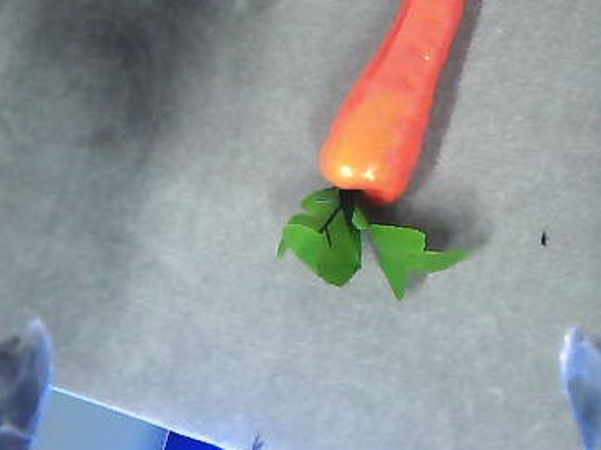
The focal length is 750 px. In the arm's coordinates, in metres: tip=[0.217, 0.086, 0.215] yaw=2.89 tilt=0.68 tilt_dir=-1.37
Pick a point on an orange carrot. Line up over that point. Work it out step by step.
Orange carrot: pixel (371, 150)
Going straight down, the gripper lands at: (465, 369)
Error right in the picture ≈ -0.032 m
Error up in the picture ≈ 0.091 m
Picture right, in the arm's axes = (cos(yaw), sin(yaw)) = (cos(2.89), sin(2.89)) = (-0.969, 0.249)
Picture up, in the arm's axes = (-sin(yaw), cos(yaw)) = (-0.249, -0.969)
Move = error right × picture right + error up × picture up = -0.032 × (-0.969, 0.249) + 0.091 × (-0.249, -0.969) = (0.008, -0.096) m
Target = tip + move = (0.217, 0.086) + (0.008, -0.096) = (0.225, -0.010) m
Distance to move = √(0.008² + (-0.096)²) = 0.096 m
Already lined up (within 0.02 m)? 0.096 ≥ 0.02, so no
